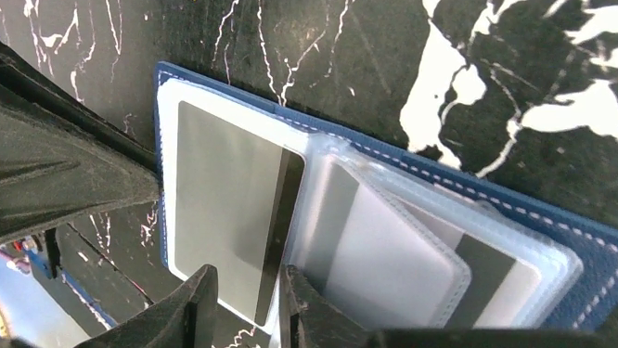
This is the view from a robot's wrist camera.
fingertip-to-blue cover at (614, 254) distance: 10.5 cm
